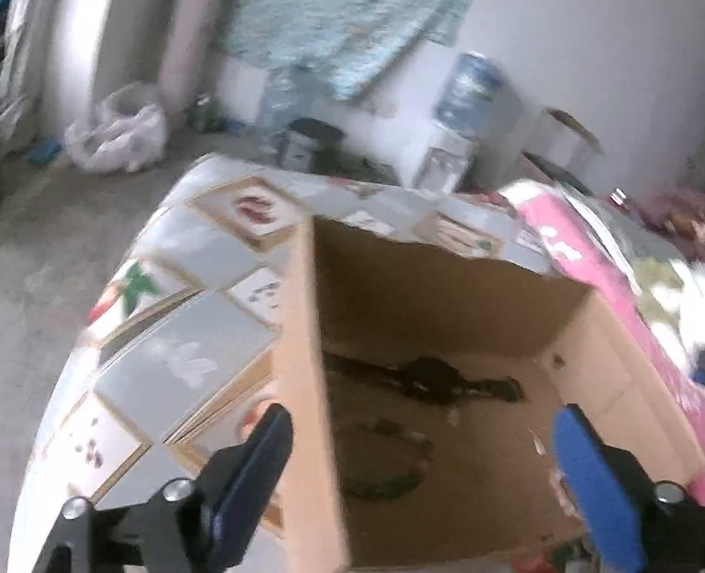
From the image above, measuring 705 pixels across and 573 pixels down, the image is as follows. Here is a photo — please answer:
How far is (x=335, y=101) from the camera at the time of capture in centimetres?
181.7

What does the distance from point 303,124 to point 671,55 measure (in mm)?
2201

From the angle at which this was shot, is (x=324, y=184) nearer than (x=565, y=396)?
No

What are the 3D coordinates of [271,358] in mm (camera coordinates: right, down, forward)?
(-65, 56, 307)

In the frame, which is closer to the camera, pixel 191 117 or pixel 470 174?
pixel 191 117

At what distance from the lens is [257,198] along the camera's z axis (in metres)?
0.48

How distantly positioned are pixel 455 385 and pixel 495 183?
2.05 m

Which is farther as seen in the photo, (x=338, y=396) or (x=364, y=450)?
(x=338, y=396)

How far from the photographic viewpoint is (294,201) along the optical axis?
1.650 feet

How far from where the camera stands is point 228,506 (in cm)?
7.4

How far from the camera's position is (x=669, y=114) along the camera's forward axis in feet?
5.81

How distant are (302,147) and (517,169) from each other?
3.891 ft

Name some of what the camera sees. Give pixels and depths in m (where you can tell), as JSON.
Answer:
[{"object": "black watch", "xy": [425, 376], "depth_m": 0.320}, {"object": "water dispenser", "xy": [464, 95]}, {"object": "open cardboard box", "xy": [315, 392], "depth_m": 0.164}, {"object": "green bead bracelet", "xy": [393, 460]}, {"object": "mat", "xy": [186, 341], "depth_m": 0.291}]

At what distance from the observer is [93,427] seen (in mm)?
211

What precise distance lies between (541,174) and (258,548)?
80.67 inches

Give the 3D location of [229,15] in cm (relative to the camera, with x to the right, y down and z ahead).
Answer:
(-62.3, -123.7, 146.5)

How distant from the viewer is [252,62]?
1.63m

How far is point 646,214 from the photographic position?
1.36 meters
